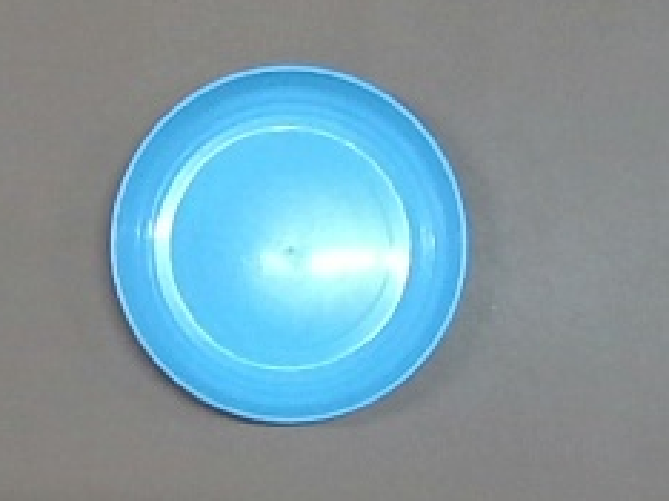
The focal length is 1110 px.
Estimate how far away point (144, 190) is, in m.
0.622
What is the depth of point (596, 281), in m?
0.638
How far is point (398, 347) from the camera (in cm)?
62.5
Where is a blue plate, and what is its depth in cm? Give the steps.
Location: (287, 207)
Edges: (112, 244), (467, 244)
Span in the image = 467 - 112 = 355 px
Real span ≈ 19.8 cm
Distance = focal length · real span / span in the image = 1110 · 19.8 / 355 = 61.9 cm
